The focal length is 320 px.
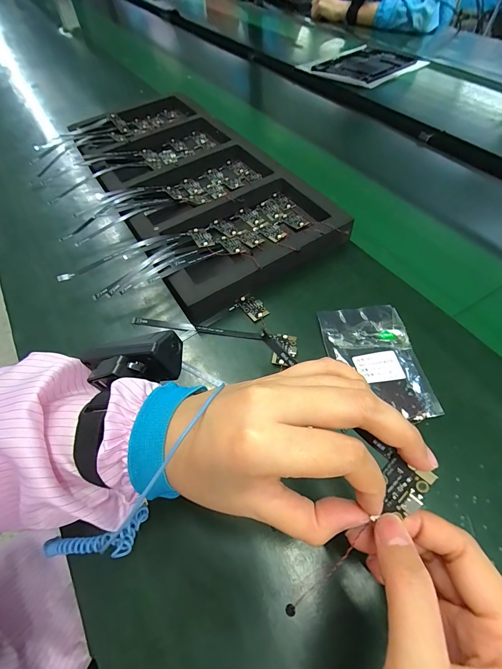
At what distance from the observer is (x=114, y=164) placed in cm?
48.2

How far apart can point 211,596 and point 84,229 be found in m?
0.424

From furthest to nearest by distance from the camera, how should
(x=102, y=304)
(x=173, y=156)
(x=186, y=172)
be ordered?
(x=173, y=156), (x=186, y=172), (x=102, y=304)

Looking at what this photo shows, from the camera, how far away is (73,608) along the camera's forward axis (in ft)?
1.020

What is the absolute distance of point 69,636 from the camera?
290 millimetres

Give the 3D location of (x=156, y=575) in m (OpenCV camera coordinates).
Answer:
(-0.065, 0.166, 0.218)

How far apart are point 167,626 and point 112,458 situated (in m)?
0.127

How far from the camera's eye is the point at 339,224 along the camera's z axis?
1.207ft

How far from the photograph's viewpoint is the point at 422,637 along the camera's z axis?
0.116m

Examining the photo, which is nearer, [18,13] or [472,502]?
[472,502]

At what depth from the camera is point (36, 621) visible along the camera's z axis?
0.295 m

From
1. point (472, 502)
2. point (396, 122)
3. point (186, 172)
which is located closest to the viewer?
point (472, 502)

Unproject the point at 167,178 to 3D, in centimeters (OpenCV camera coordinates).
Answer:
(-12.2, -22.8, 46.1)

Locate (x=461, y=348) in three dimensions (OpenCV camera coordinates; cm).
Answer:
(20.2, 1.3, 30.2)

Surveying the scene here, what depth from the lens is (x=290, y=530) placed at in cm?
15.3

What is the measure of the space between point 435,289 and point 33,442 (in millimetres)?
409

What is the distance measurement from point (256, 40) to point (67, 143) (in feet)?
5.411

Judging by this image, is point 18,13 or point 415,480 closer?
point 415,480

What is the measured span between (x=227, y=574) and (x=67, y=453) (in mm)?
139

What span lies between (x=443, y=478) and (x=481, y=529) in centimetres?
3.7

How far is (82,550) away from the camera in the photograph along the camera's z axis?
212mm

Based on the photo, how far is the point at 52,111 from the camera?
69.2 cm

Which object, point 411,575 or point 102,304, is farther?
point 102,304
